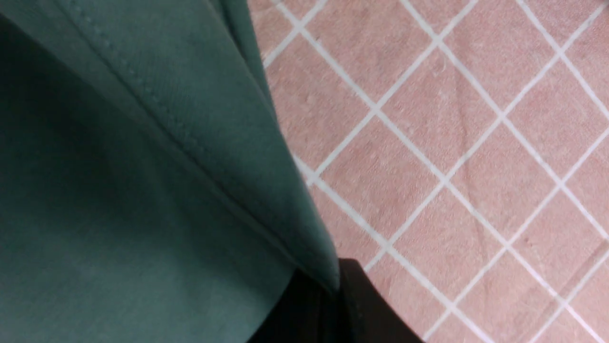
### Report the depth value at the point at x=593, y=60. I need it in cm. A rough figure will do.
21

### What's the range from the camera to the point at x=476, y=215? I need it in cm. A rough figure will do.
21

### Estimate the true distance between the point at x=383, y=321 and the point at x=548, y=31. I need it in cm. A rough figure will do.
18

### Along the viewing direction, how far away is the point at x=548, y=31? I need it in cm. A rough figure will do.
20

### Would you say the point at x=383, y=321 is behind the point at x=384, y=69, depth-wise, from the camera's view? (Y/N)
N.

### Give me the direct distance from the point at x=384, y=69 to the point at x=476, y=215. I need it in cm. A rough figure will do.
8

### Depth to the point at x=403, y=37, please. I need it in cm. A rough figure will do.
19

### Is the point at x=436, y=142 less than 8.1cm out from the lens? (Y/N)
N.

